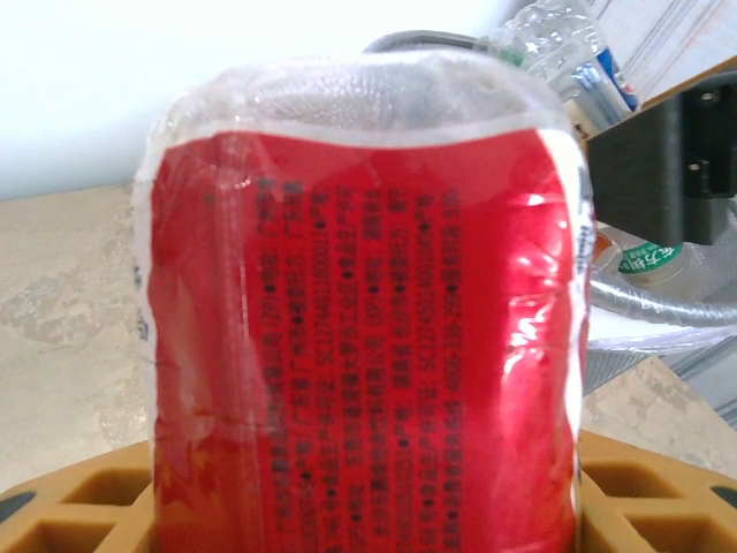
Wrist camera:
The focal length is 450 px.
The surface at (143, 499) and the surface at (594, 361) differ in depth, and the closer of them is the surface at (143, 499).
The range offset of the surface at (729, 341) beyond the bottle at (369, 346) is 21.3 in.
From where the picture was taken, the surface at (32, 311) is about 15.4 in away.
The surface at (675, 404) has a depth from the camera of 21.9 in.
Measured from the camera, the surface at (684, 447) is 20.3 in away.
